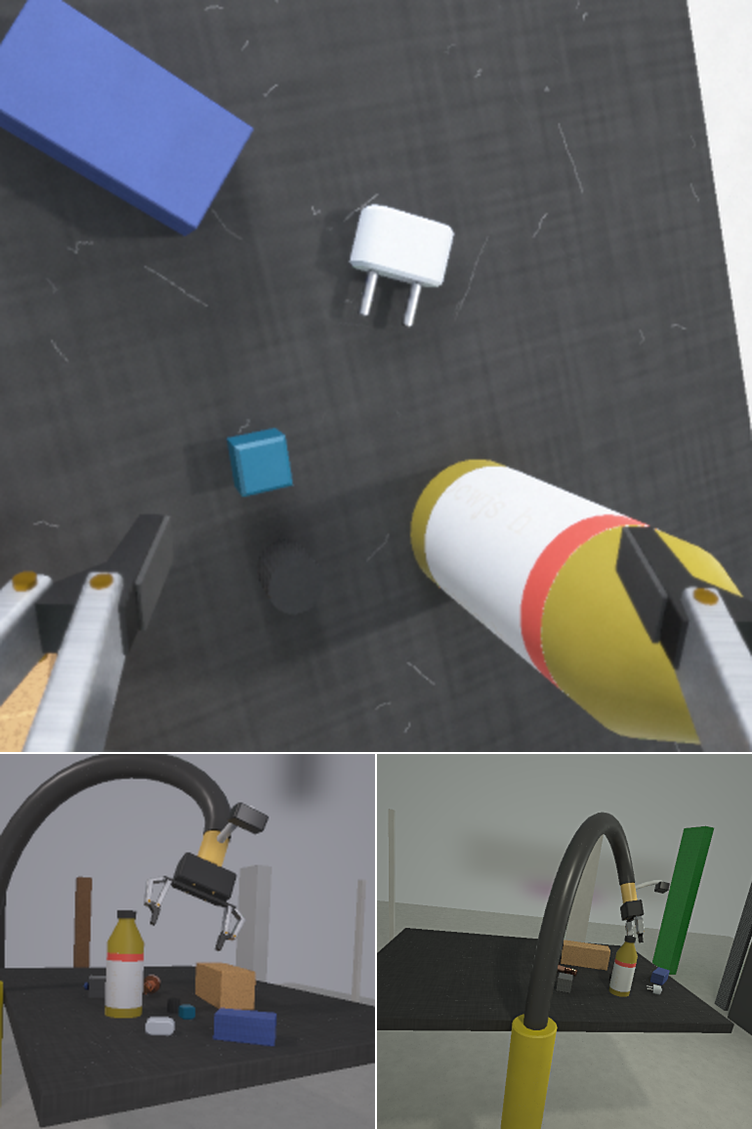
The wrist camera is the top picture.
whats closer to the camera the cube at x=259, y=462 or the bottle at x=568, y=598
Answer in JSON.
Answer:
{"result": "bottle"}
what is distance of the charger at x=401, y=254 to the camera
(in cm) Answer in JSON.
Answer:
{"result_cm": 28.7}
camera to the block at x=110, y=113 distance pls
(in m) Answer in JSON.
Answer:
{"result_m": 0.233}
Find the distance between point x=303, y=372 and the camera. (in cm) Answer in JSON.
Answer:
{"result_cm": 29.9}
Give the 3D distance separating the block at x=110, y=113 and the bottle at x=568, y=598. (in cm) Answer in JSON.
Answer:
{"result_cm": 20.2}
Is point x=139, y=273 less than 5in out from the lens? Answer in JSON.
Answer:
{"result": false}
